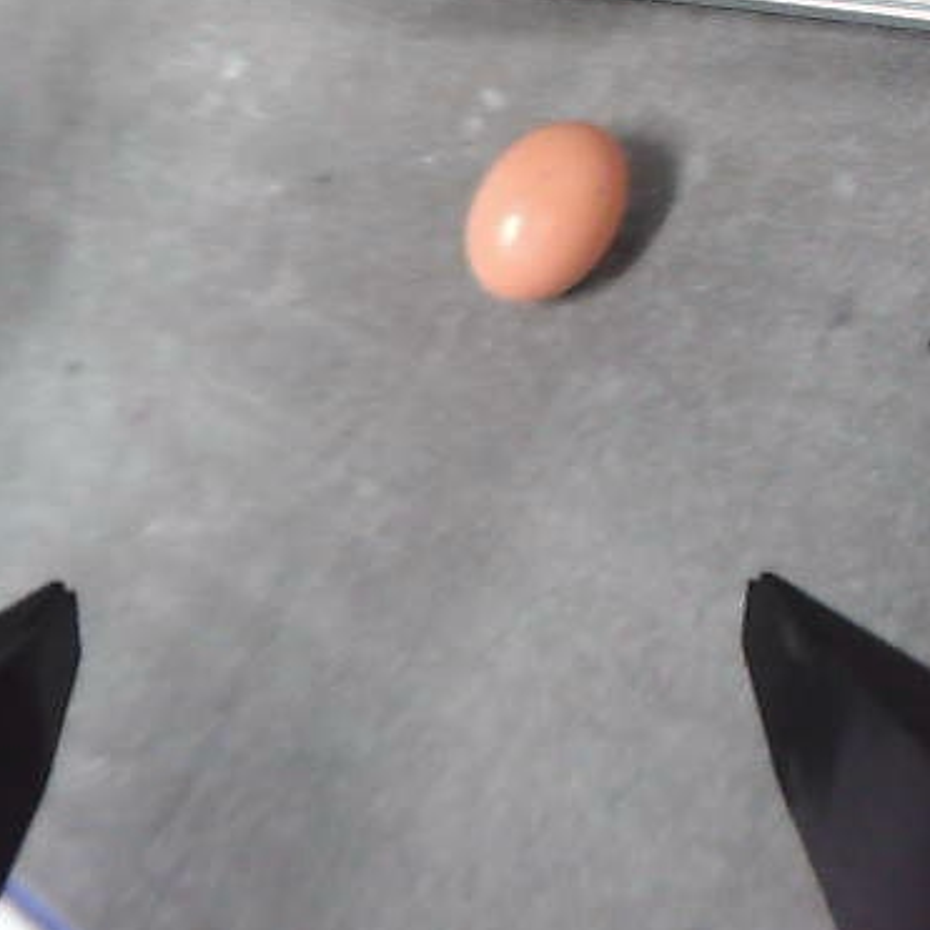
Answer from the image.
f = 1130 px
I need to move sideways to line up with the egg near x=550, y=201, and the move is 4.0 cm right.
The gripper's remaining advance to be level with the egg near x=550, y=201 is 21.5 cm.
